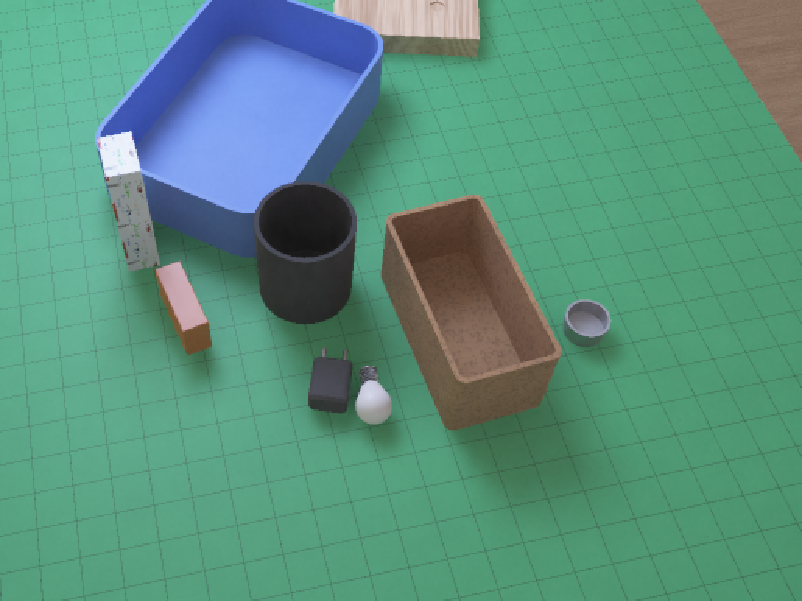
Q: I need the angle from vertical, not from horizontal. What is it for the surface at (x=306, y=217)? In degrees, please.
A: 0
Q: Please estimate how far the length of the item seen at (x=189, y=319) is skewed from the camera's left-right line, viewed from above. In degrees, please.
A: 63
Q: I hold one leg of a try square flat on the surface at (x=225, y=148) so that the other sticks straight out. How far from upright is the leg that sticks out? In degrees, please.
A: 0
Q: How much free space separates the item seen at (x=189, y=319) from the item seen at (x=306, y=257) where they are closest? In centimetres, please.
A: 6.3
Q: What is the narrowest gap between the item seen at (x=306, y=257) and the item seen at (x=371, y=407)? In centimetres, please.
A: 7.1
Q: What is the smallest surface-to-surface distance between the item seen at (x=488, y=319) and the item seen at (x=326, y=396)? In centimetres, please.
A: 6.1
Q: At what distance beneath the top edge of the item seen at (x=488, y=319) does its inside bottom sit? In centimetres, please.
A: 8.2
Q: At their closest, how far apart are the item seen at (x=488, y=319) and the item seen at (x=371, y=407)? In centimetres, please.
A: 4.1
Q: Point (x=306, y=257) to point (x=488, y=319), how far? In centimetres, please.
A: 18.9
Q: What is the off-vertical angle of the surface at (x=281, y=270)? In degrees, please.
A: 0
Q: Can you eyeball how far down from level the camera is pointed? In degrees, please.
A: 56
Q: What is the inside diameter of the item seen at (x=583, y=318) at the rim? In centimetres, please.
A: 3.7
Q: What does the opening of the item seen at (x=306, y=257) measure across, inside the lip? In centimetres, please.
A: 8.4
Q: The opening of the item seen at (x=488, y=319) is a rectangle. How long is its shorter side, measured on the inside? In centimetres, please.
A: 8.6
